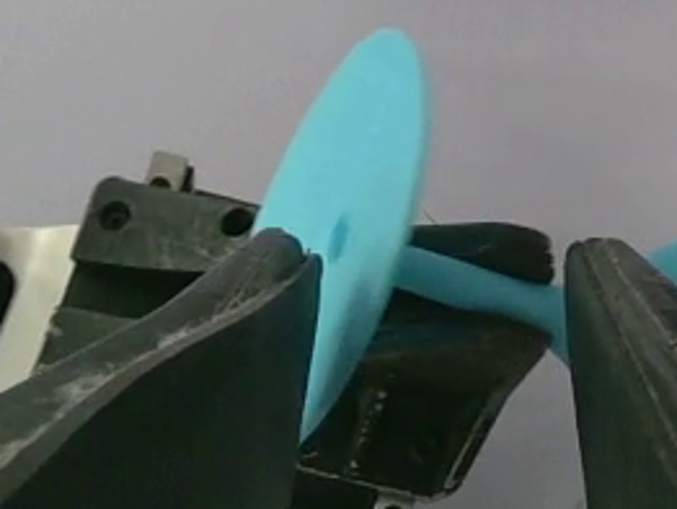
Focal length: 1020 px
Estimate the distance between the camera and the spot at (x=629, y=334). [millimetres]
99
Need depth of the spot at (x=556, y=399) from the camera. [millimetres]
813
Depth check: which is nearer the camera, the spot at (x=189, y=195) or the spot at (x=360, y=109)?
spot at (x=360, y=109)
